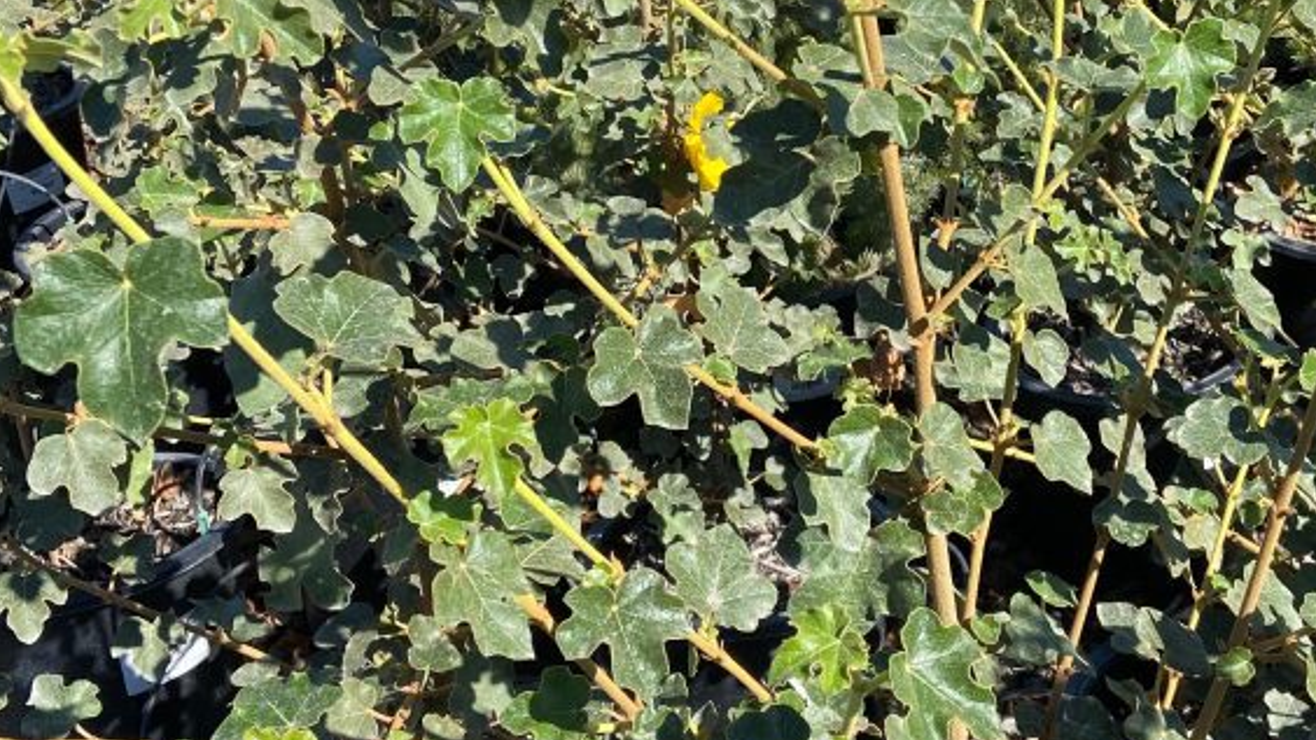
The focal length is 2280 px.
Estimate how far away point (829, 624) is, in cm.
96.0
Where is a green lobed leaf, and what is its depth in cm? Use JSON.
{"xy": [122, 323], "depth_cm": 89.9}
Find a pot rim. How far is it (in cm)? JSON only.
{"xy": [78, 603], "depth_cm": 161.0}
